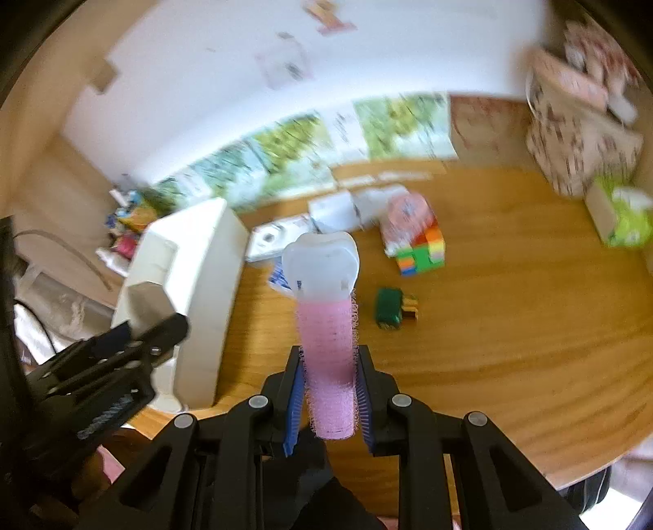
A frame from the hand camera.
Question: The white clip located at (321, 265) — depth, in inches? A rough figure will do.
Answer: 4

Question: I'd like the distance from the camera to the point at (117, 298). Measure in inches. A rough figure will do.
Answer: 19

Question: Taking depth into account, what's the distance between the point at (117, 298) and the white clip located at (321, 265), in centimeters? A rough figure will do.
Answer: 68

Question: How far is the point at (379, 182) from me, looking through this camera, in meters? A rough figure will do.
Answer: 0.37

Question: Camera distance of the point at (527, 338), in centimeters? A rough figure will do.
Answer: 22

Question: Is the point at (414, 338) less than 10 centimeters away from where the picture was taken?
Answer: nope

